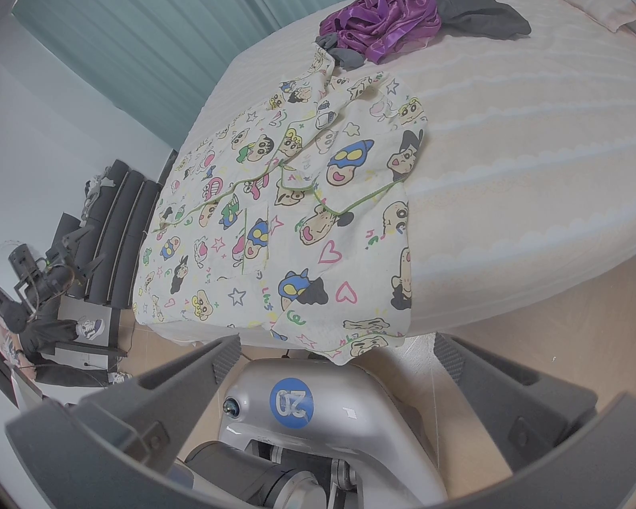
Compute the depth of the spot at pixel <394, 70> in camera coordinates. Measure in cm. 25.5 cm
Tell me the distance from the viewpoint to the spot at pixel <496, 128>. Measure in cm. 15.5 cm
Estimate depth: the spot at pixel <264, 423>. Measure in cm. 35.3 cm
Determine whether the spot at pixel <449, 221> is positioned at a distance of less than 9 cm from the camera. no
How much distance lies between the spot at pixel <264, 423> and the spot at pixel <449, 221>, point to point? Measure in cm. 47.5 cm
